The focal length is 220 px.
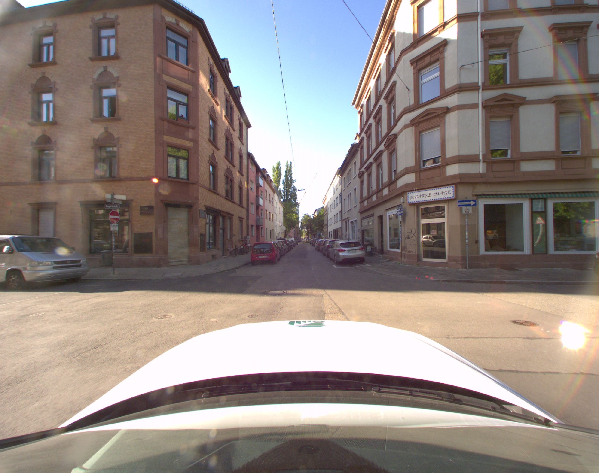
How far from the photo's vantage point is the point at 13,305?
5710 mm

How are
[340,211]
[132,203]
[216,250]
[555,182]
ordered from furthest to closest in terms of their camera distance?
[340,211], [216,250], [132,203], [555,182]

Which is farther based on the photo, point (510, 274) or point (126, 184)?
point (126, 184)

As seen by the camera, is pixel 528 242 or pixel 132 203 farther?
pixel 132 203

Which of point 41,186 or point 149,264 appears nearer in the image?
point 149,264

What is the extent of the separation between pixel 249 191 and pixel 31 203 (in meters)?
16.2

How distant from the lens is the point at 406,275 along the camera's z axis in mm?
9494

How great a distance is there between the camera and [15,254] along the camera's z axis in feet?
25.1

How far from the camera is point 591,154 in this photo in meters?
9.78

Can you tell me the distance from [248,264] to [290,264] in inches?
117

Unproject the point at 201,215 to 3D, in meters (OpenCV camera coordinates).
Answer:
(-6.21, -1.17, 13.62)

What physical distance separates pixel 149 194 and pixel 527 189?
1840 centimetres

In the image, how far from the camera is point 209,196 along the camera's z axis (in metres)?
14.9

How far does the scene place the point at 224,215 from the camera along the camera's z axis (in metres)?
17.9

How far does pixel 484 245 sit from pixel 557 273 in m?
2.91

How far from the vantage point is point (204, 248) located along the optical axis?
13834 millimetres

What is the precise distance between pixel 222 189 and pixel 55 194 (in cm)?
906

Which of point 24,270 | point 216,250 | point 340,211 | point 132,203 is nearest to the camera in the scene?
point 24,270

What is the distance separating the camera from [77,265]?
859 centimetres

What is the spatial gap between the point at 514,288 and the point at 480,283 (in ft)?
3.67

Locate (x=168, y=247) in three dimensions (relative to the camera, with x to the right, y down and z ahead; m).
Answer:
(-7.47, 0.70, 12.34)

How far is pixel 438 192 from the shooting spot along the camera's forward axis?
1083 centimetres

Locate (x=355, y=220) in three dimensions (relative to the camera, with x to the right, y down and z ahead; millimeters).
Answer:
(5732, -1559, 24980)
